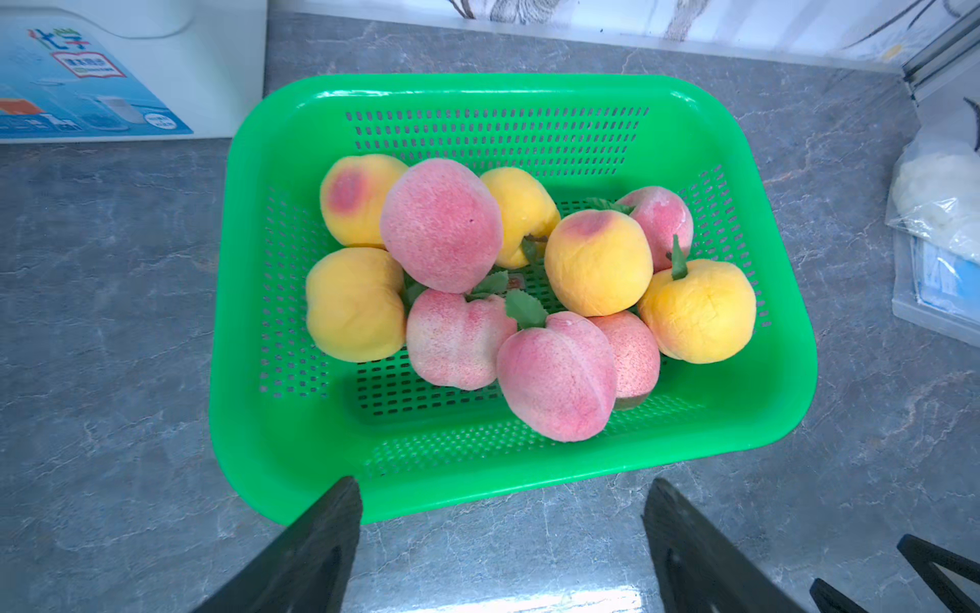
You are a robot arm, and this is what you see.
Judging by the image, how wide do you think the basket at (531, 87) is? (in cm) Answer in JSON.
Answer:
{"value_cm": 36.8}
Estimate the true distance between the peaches at (599, 262) and the basket at (531, 87). (in cm) Answer in JSON.
Answer:
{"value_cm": 14.0}
